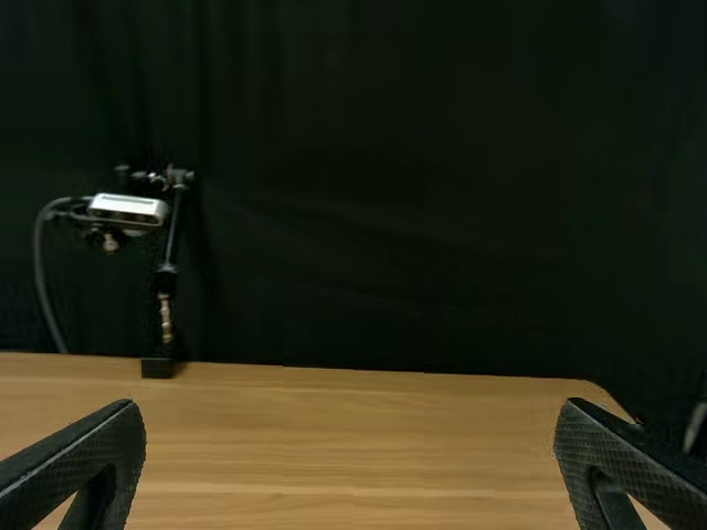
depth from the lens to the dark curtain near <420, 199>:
68.6 centimetres
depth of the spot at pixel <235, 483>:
47.2 centimetres
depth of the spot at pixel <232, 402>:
59.4 centimetres
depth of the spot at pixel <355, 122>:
65.0 centimetres
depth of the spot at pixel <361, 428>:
56.7 centimetres
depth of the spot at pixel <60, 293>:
70.8 centimetres
